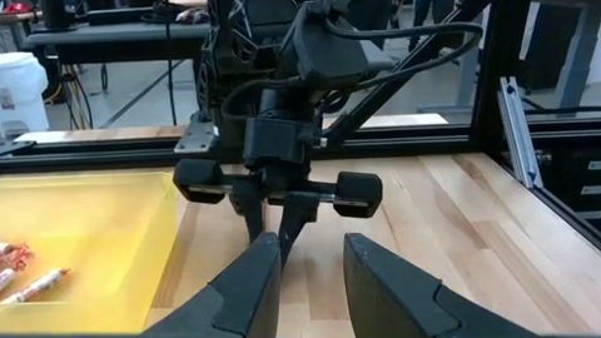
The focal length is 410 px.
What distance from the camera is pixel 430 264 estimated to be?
370mm

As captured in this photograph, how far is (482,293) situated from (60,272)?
0.366 meters

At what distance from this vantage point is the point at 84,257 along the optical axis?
1.255ft

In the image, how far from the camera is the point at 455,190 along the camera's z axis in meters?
0.493

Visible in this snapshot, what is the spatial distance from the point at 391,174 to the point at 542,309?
0.807ft

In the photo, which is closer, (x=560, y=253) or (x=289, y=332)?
(x=289, y=332)

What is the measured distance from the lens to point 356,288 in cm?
9.3

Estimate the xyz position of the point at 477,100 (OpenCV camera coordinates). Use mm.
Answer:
(243, -94, 575)

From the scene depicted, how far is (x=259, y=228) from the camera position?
1.194 ft

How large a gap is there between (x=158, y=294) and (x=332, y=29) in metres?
0.266

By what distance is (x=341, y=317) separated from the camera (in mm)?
314

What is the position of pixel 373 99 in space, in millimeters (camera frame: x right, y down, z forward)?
(98, -93, 556)

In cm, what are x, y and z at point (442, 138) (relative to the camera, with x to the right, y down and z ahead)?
(20.4, -4.4, 59.9)

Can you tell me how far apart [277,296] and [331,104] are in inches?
11.53

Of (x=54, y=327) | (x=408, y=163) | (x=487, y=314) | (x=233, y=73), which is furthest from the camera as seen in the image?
(x=408, y=163)

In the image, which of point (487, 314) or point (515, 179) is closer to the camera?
point (487, 314)

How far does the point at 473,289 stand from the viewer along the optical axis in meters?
0.341

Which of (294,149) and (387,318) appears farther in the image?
(294,149)

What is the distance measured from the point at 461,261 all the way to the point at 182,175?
0.265 m

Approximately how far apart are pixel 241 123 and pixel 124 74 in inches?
184.33

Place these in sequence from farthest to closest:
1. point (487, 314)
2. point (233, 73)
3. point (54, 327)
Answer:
point (233, 73) > point (54, 327) > point (487, 314)

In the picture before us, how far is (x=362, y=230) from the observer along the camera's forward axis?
16.58 inches

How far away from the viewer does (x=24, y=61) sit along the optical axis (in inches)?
117.45
